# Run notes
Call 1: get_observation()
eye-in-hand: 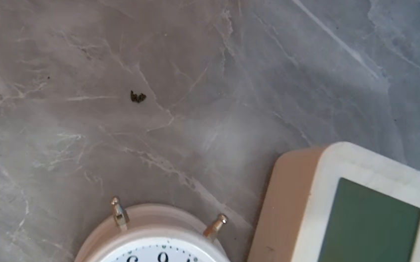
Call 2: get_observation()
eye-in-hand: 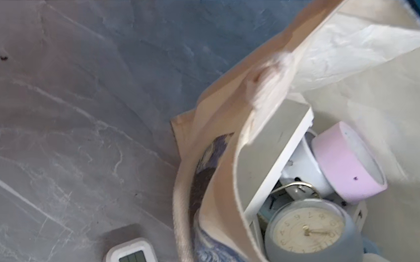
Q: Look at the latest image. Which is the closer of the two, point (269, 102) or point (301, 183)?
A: Point (269, 102).
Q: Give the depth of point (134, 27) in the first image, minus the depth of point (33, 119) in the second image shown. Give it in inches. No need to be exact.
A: -7in.
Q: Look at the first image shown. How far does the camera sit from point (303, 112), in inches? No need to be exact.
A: About 8in.
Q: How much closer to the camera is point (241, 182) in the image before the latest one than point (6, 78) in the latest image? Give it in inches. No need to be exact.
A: 8in.
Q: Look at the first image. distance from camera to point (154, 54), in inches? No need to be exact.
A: About 8in.
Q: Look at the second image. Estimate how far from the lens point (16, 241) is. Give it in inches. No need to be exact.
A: About 13in.
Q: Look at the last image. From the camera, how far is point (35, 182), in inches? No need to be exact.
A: About 14in.
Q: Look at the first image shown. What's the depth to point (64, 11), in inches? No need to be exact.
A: About 7in.
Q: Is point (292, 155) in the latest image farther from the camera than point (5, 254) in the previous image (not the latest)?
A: Yes.
